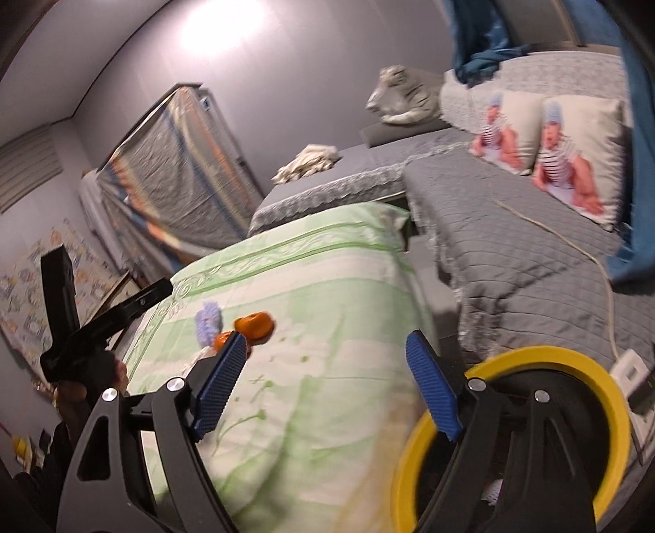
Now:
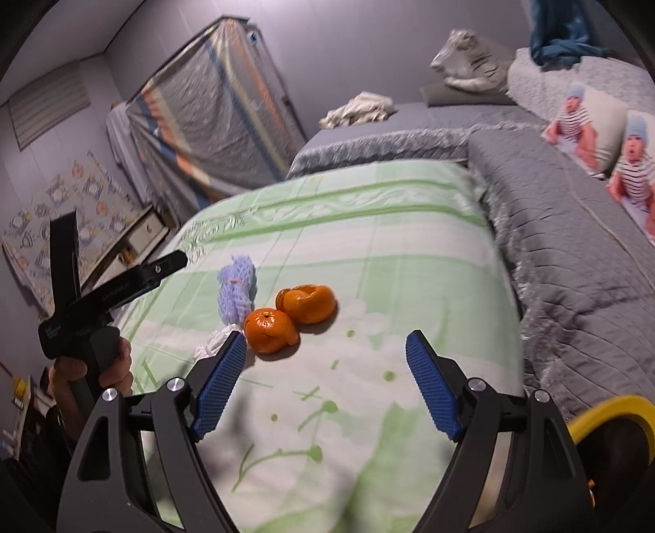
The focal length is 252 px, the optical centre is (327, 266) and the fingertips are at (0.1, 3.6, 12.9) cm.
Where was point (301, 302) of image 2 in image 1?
[248, 323]
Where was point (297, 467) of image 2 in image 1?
[251, 427]
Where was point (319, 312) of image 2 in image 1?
[261, 329]
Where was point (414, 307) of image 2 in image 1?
[322, 315]
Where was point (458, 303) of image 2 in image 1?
[353, 307]
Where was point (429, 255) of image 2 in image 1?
[334, 279]
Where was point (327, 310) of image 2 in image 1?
[267, 327]
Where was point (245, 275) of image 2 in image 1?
[213, 314]
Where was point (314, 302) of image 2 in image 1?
[256, 322]
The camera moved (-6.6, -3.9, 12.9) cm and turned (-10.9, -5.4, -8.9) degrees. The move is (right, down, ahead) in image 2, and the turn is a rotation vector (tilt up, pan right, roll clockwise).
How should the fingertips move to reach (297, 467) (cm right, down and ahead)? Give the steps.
Match in image 1: (251, 427)
Lens distortion: too large to triangulate
Estimated depth ≈ 15.9 cm
Right of the camera ≈ -2.5 cm
Down from the camera ≈ 16.7 cm
From the fingertips = (right, down, depth) − fingertips = (-2.5, 16.7, 15.9) − (0.1, 3.6, 12.9) = (-2.6, 13.1, 3.0) cm
Between the fingers? no
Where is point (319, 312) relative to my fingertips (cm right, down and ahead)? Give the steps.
Match in image 1: (261, 329)
Lens distortion: small
Without the rotation = (261, 329) rotated by (10.9, 5.4, 8.9) degrees = (282, 271)
Shift in y = 271 − 312 = -41 px
Pixels from centre = 271 − 266 = 5 px
Depth = (focal length × move down − pixels from centre × move ahead) ÷ shift = (252 × (-3.9) − 5 × 12.9) ÷ (-41) = (-982.8 − 64.5) ÷ (-41) = -1047.3 ÷ (-41) = 25.5 cm
Right of the camera = (x − centre x) × depth ÷ focal length = (319 − 327) × 25.5 ÷ 252 = -0.8 cm
Down from the camera = (y − centre y) × depth ÷ focal length = (312 − 266) × 25.5 ÷ 252 = 4.7 cm
From the fingertips = (right, down, depth) − fingertips = (-0.8, 4.7, 25.5) − (0.1, 3.6, 12.9) = (-0.9, 1.1, 12.6) cm
Between the fingers? no
